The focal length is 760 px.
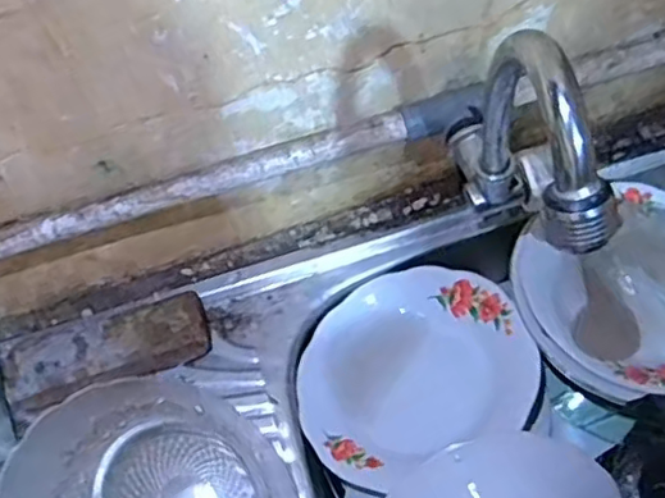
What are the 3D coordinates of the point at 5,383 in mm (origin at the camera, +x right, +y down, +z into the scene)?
(-275, 115, 644)

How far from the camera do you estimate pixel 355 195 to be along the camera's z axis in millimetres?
704

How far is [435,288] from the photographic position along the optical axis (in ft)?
2.28

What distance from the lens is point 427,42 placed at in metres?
0.57

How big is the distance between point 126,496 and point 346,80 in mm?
332

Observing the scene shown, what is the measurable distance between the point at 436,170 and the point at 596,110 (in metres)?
0.17

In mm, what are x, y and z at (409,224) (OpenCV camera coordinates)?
(73, -22, 720)

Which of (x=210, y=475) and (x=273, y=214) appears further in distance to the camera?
(x=273, y=214)

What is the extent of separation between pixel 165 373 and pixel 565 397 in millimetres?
362

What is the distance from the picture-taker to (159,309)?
0.67 meters

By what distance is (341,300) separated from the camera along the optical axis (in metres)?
0.70

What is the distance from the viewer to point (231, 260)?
713mm

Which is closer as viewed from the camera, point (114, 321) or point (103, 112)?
point (103, 112)

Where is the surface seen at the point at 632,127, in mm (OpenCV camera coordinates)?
(292, -117, 740)

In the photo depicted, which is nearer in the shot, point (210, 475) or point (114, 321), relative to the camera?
point (210, 475)

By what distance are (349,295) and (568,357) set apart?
0.681ft

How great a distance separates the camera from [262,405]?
0.66 m

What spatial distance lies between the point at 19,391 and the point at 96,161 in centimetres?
21.7

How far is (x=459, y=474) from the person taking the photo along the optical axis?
59.9 cm

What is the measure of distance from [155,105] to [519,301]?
0.33 metres

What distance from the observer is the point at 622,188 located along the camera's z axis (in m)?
0.70
